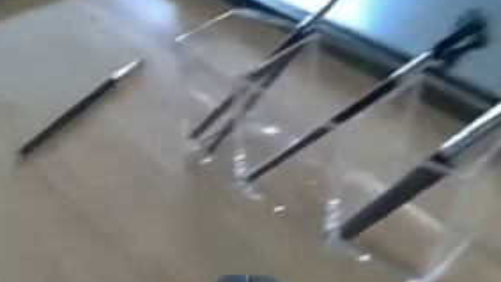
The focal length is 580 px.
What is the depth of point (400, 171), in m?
0.37
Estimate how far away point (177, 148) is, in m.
0.39
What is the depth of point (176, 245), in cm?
32.8
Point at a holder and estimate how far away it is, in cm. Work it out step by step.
Position in the image: (415, 242)
Endpoints: (336, 148), (486, 210)
Apparent span = √((486 - 336)² + (210 - 148)²) = 162 px
Actual span ≈ 9.8 cm
Depth = focal length × actual span / apparent span = 580 × 9.8 / 162 = 35.1 cm
